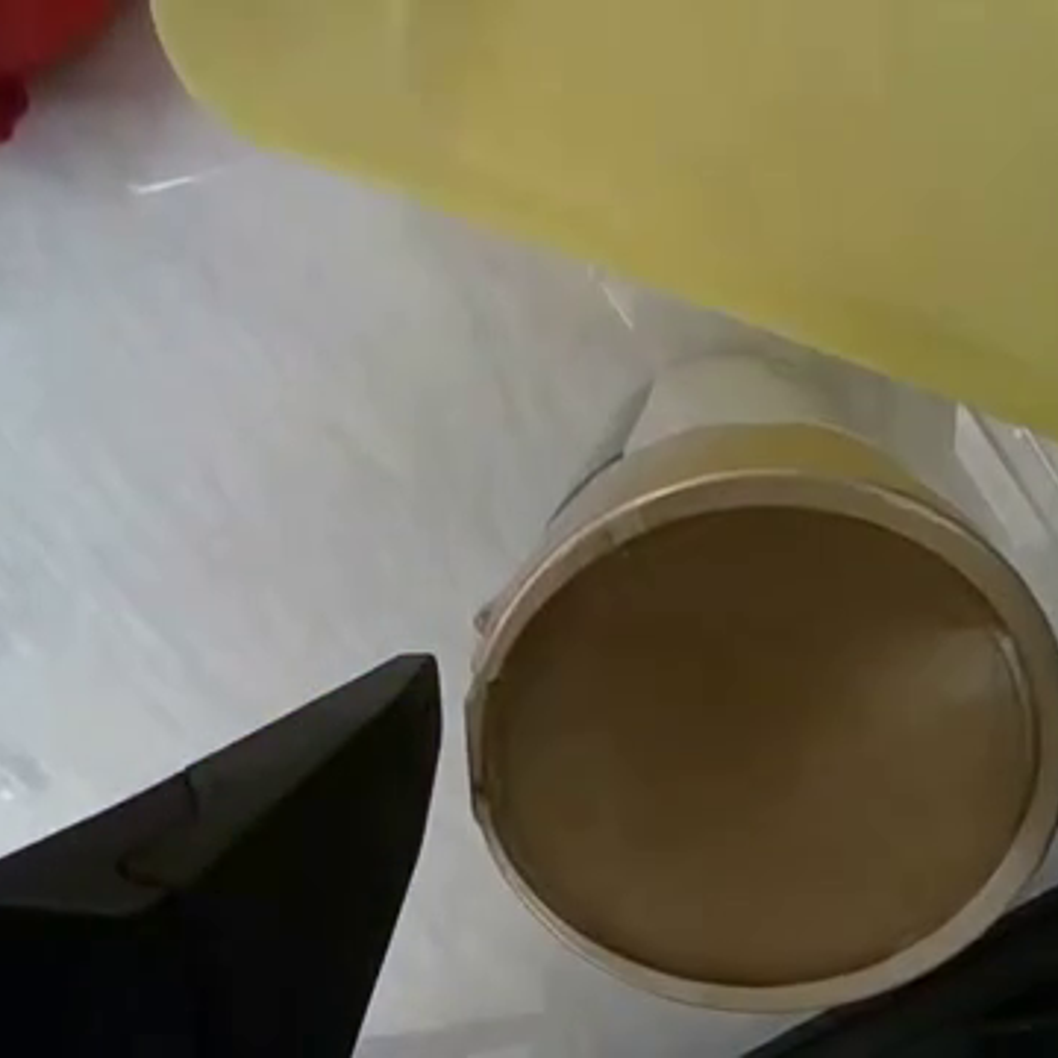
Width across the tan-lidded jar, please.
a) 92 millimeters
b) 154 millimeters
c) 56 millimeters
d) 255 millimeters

c

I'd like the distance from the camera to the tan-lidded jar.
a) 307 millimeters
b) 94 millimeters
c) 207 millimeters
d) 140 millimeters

b

